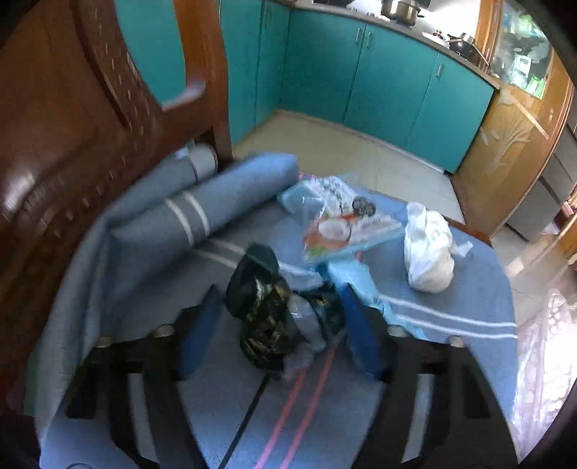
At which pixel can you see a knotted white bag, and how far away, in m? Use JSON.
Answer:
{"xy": [429, 249], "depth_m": 0.144}

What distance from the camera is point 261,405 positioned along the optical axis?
0.11 m

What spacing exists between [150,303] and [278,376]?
0.350 ft

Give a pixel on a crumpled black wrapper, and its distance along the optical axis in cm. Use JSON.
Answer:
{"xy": [263, 310], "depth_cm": 11.1}

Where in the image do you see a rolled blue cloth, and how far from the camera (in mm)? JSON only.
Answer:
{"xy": [202, 202], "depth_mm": 145}

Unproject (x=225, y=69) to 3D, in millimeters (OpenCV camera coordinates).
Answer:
(-55, -166, 176)

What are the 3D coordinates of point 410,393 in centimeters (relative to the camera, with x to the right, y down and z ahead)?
(3.7, 4.6, 4.2)

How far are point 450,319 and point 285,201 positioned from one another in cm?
19.1

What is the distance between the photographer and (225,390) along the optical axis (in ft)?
0.37

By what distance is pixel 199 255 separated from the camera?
0.566 ft

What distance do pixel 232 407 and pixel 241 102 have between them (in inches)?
39.90

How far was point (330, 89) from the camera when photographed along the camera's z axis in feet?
3.59

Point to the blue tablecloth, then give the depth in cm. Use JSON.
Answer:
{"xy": [451, 296], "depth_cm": 15.8}

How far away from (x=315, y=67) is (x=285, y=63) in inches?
7.10

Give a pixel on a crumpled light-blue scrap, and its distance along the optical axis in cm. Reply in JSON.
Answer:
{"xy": [361, 278], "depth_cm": 14.0}

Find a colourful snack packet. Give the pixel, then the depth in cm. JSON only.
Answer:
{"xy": [343, 227], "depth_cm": 15.0}

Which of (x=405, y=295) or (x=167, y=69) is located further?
(x=167, y=69)

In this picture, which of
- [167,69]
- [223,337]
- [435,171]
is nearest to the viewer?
[223,337]

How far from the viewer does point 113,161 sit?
0.10 metres

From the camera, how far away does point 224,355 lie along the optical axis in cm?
12.8

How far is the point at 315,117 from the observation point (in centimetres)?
127.8

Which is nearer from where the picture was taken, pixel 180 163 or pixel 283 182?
pixel 180 163

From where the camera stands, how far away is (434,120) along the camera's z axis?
96.0 cm
